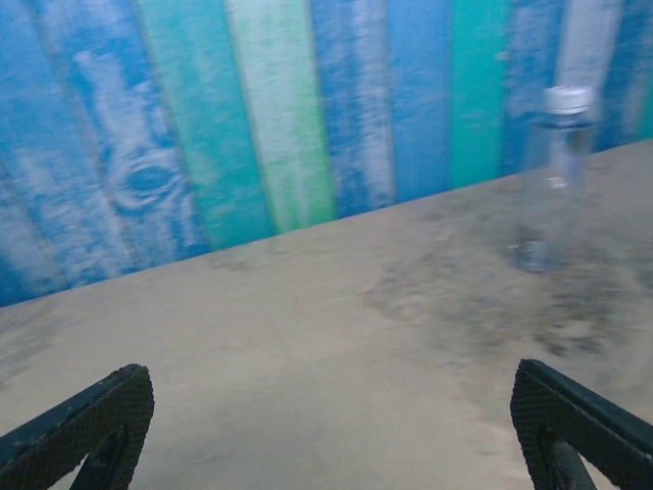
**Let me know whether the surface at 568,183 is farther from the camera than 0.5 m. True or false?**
false

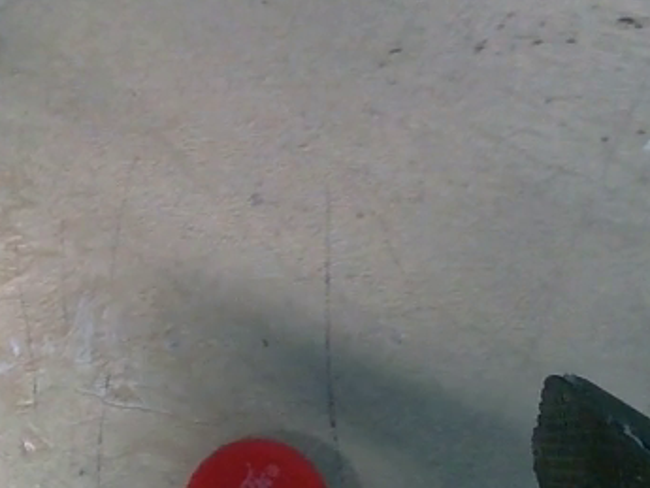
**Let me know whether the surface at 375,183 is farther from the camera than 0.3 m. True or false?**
false

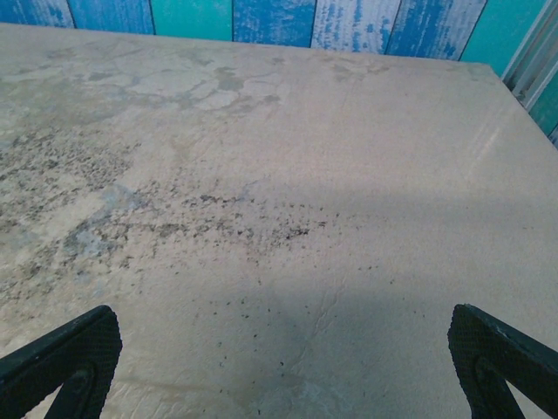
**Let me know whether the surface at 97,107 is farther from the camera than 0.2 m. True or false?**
true

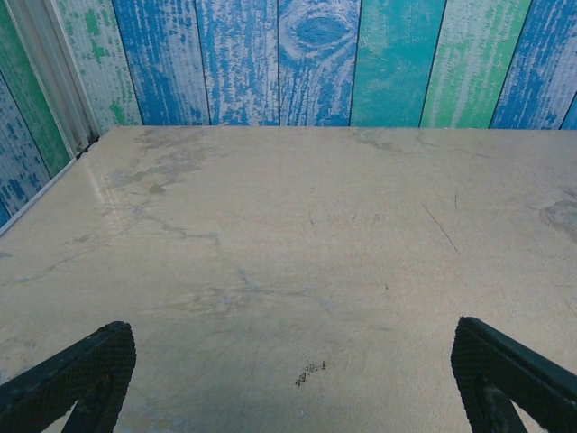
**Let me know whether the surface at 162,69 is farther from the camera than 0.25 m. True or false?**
true

